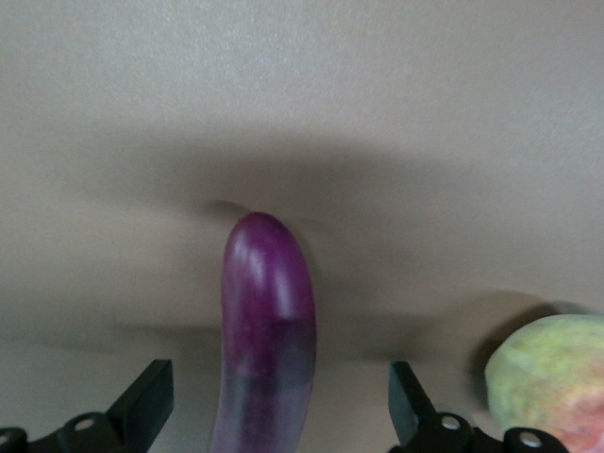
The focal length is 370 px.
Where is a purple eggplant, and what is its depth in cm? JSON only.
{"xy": [269, 325], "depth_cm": 14.4}
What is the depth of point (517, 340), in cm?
17.7
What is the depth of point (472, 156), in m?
0.16
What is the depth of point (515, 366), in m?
0.17
